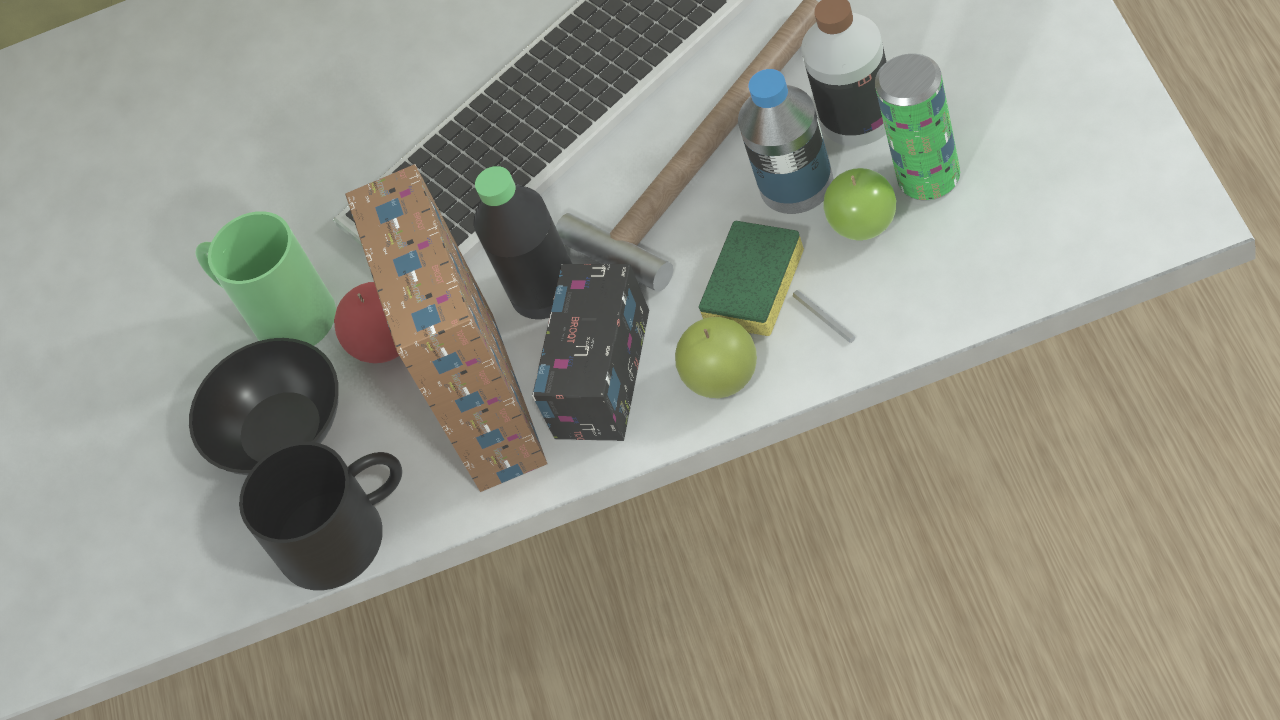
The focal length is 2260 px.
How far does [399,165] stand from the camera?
6.661ft

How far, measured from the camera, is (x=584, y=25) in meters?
2.066

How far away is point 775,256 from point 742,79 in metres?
0.197

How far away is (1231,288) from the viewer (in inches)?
105.13

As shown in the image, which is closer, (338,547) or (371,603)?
(338,547)

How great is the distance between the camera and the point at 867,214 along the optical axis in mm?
1841

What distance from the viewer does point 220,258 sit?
1.916 m

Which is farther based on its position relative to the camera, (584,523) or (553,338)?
(584,523)

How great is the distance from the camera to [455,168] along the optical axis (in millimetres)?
2009

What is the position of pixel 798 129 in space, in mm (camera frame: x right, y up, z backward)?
(129, 187, -1836)

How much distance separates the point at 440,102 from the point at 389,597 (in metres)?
0.829

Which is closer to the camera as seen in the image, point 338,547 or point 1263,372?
point 338,547

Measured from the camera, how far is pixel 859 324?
1.837 meters

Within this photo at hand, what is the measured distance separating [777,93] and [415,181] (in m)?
0.301

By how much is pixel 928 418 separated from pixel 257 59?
3.082ft

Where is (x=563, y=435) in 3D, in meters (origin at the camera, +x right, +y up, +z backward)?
(-0.062, -0.061, -1.838)

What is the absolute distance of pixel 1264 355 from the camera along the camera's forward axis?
2.611 metres
